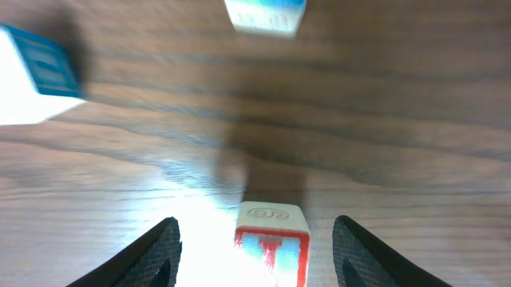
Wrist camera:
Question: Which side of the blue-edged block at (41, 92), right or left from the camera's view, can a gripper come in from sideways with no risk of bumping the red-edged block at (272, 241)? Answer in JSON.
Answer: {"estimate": "left"}

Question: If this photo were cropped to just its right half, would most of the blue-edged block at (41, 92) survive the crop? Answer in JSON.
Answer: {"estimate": "no"}

